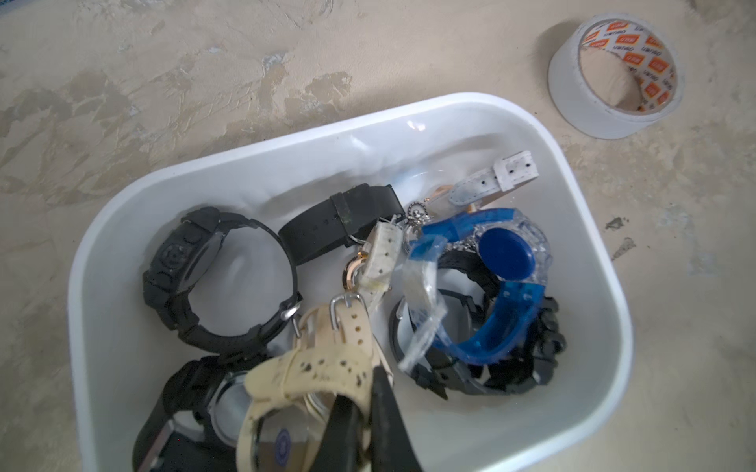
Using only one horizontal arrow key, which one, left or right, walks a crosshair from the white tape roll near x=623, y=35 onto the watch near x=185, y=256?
Left.
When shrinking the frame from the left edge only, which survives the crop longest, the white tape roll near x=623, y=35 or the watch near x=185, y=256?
The white tape roll.
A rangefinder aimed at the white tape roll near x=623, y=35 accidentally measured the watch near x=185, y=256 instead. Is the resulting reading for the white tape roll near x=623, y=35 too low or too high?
Too low.
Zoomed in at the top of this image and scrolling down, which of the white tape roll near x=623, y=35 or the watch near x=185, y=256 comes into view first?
The white tape roll.
